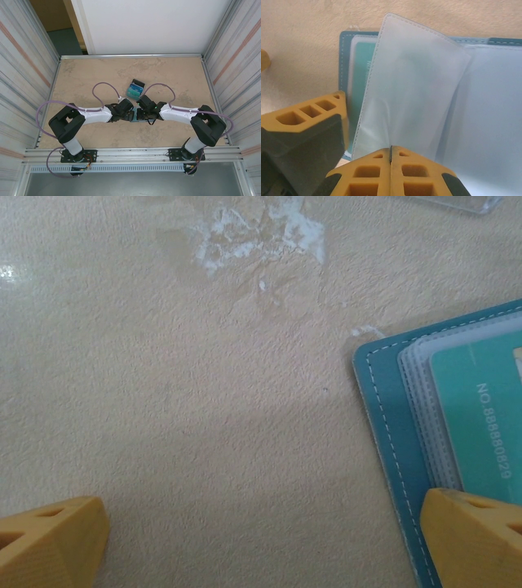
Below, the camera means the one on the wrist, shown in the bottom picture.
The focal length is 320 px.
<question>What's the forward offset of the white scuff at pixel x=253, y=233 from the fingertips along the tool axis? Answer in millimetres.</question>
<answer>46 mm.</answer>
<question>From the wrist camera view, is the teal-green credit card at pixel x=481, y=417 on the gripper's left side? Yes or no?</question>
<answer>No.</answer>
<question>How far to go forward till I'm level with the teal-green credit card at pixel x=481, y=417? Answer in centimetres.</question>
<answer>0.6 cm.</answer>
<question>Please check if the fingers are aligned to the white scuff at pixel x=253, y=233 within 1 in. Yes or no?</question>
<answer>No.</answer>
